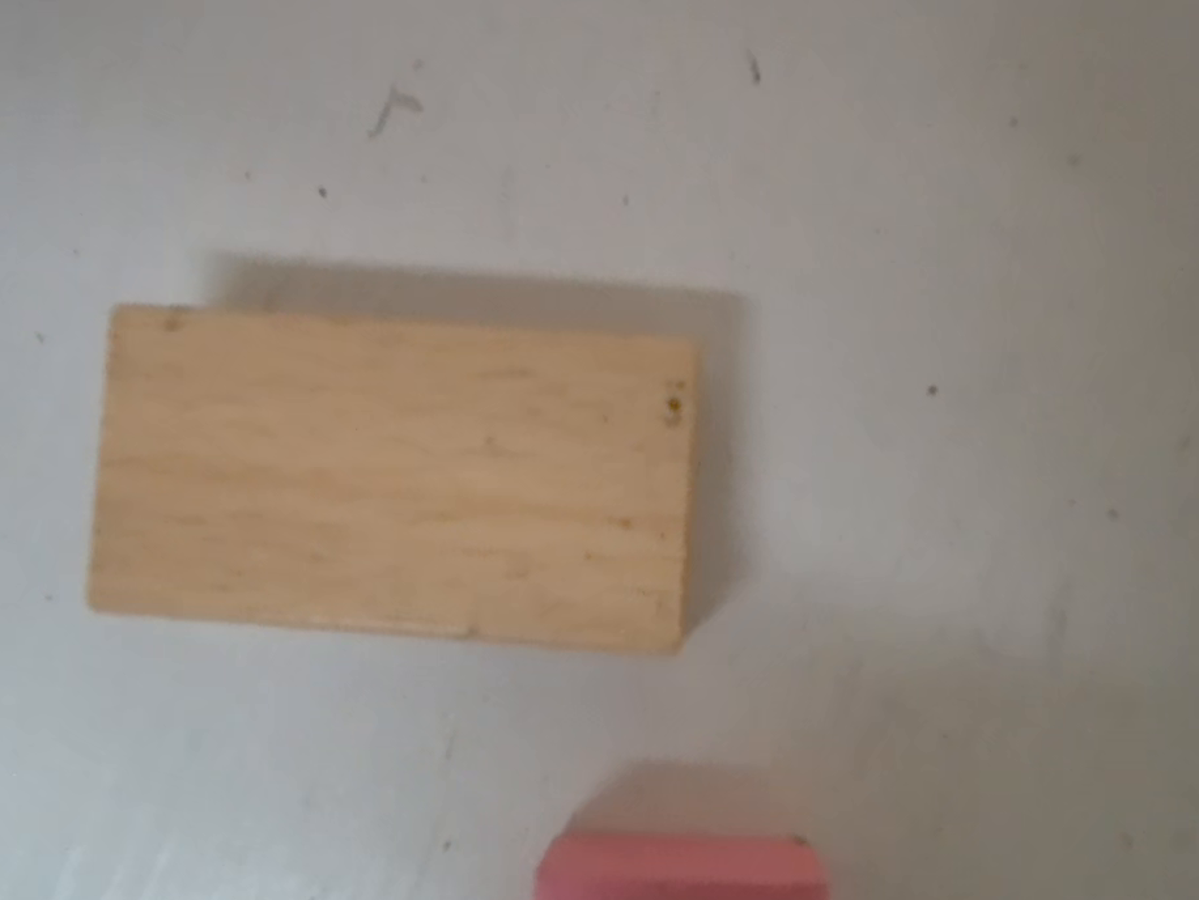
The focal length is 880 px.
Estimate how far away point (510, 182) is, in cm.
10.2
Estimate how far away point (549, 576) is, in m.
0.089
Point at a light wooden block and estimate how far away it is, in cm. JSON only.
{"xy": [352, 475], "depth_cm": 8.9}
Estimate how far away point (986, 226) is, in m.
0.103
